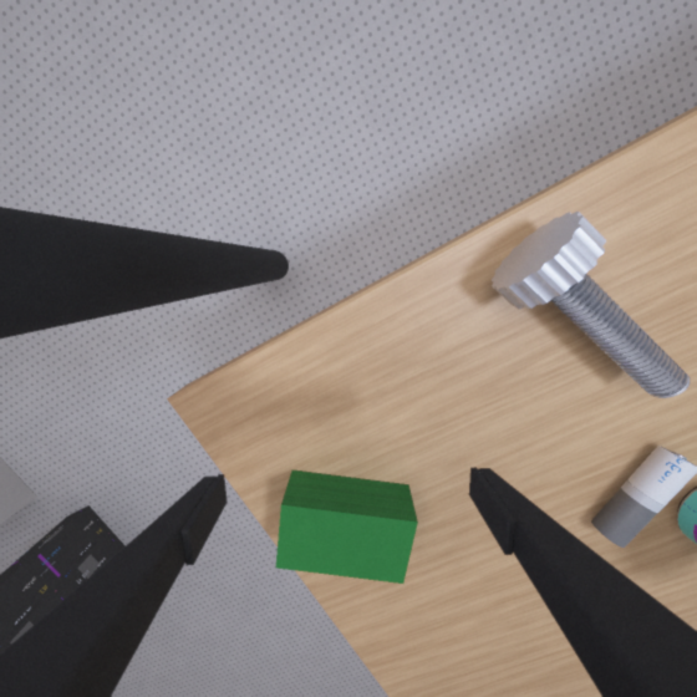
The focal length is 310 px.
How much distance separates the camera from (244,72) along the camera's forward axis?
0.83 meters

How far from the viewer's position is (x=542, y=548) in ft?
0.24

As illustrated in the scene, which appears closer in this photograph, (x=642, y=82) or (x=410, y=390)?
(x=410, y=390)

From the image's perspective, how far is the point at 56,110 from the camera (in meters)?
0.86

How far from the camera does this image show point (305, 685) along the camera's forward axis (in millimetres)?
1465

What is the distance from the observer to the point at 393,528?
0.19 meters

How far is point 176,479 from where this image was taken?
1.18m

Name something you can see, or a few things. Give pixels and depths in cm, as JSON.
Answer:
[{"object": "battery", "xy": [644, 495], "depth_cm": 19.9}, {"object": "block", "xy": [346, 527], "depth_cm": 19.1}, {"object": "bolt", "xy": [585, 303], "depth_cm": 15.4}]

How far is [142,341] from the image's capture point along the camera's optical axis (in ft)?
3.39

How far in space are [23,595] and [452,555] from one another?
1.41 metres

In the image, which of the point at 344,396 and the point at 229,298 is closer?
the point at 344,396

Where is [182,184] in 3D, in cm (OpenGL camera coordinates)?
(-48.4, 47.7, -90.4)

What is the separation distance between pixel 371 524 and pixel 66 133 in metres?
1.28

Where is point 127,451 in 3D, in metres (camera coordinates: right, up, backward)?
(-0.818, -0.380, -1.148)

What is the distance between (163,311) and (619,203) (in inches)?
44.15

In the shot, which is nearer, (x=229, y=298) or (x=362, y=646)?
(x=362, y=646)

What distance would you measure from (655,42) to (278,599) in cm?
220.8

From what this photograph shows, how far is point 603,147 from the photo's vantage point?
85.3 cm
